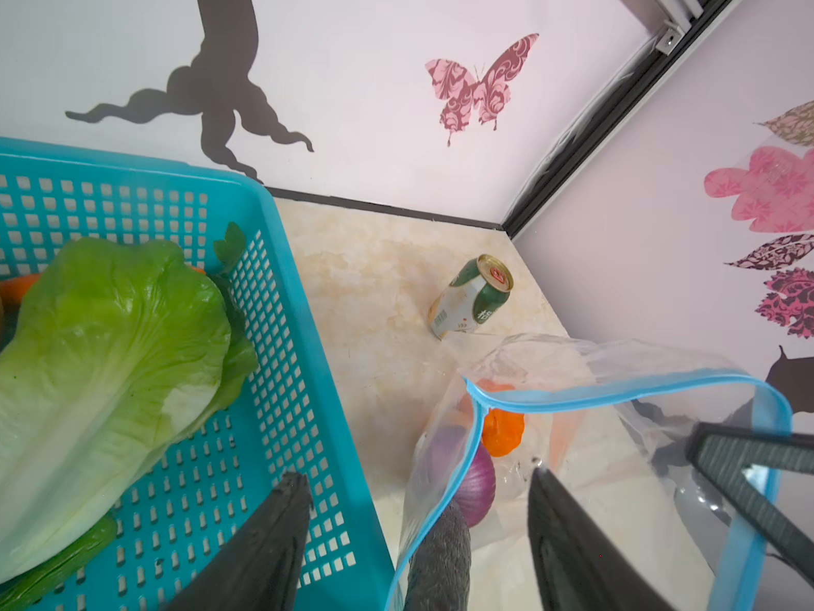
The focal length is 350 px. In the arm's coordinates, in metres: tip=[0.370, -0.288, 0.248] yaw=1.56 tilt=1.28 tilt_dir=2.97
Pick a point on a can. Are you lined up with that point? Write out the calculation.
Can: at (479, 289)
Going straight down, the gripper lands at: (252, 593)
Gap right in the picture ≈ 0.154 m
Gap up in the picture ≈ 0.255 m
Picture right, in the arm's axes = (cos(yaw), sin(yaw)) = (cos(1.56), sin(1.56)) = (0.011, 1.000)
Picture up, in the arm's axes = (-sin(yaw), cos(yaw)) = (-1.000, 0.011)
Move = gap right * picture right + gap up * picture up = 0.154 * (0.011, 1.000) + 0.255 * (-1.000, 0.011) = (-0.253, 0.157) m
New position = tip + move = (0.370, -0.288) + (-0.253, 0.157) = (0.117, -0.131) m
Distance to move = sqrt((-0.253)^2 + 0.157^2) = 0.298 m
Lined up (within 0.02 m)? 0.298 >= 0.02, so no
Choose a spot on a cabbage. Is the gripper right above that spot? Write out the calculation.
Cabbage: at (101, 383)
Going straight down, the gripper lands at: (252, 593)
Gap right in the picture ≈ -0.119 m
Gap up in the picture ≈ 0.072 m
Picture right, in the arm's axes = (cos(yaw), sin(yaw)) = (cos(1.56), sin(1.56)) = (0.011, 1.000)
Picture up, in the arm's axes = (-sin(yaw), cos(yaw)) = (-1.000, 0.011)
Move = gap right * picture right + gap up * picture up = -0.119 * (0.011, 1.000) + 0.072 * (-1.000, 0.011) = (-0.073, -0.118) m
New position = tip + move = (0.370, -0.288) + (-0.073, -0.118) = (0.297, -0.406) m
Distance to move = sqrt((-0.073)^2 + (-0.118)^2) = 0.139 m
Lined up (within 0.02 m)? 0.139 >= 0.02, so no
